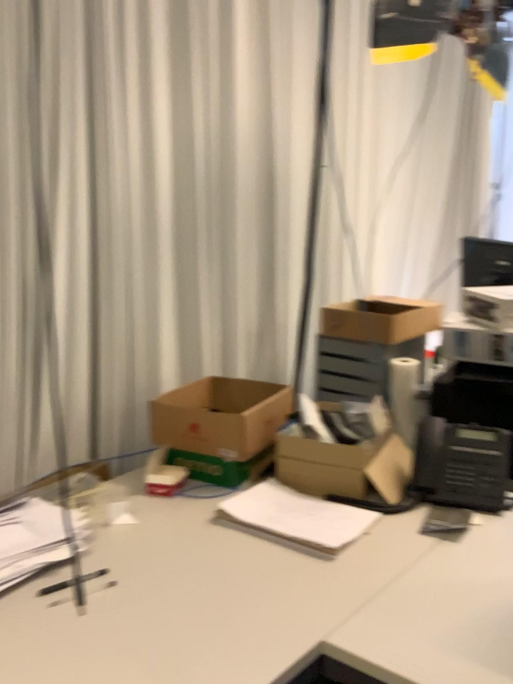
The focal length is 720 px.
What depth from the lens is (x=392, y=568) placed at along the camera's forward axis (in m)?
1.44

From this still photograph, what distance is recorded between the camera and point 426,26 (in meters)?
1.98

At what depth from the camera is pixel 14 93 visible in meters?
1.67

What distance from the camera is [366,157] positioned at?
127 inches

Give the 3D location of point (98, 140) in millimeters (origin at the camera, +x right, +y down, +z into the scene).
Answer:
(-432, -551, 1940)

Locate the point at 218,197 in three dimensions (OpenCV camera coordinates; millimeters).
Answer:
(-125, -480, 2373)

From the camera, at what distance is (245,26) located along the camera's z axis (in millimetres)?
2354

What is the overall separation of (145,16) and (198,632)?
162cm

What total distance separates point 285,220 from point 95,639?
177cm

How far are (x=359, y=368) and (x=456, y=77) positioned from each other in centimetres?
219

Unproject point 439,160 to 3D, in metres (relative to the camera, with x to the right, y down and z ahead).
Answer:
(0.99, -0.98, 3.87)

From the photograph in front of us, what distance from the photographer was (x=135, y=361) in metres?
2.16

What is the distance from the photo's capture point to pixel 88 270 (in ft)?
6.51

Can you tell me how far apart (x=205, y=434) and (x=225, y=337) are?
71 centimetres

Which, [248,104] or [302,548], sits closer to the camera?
[302,548]

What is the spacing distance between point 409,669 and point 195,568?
461 millimetres

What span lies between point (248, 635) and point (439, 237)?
3190 mm

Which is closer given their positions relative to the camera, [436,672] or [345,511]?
[436,672]

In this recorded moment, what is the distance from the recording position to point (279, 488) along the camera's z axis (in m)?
1.79

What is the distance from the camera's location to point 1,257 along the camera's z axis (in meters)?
1.73

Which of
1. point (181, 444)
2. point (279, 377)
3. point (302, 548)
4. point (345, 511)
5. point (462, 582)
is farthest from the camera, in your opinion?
point (279, 377)

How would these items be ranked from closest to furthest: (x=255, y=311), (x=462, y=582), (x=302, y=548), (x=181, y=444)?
(x=462, y=582)
(x=302, y=548)
(x=181, y=444)
(x=255, y=311)

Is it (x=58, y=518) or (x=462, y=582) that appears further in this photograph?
(x=58, y=518)
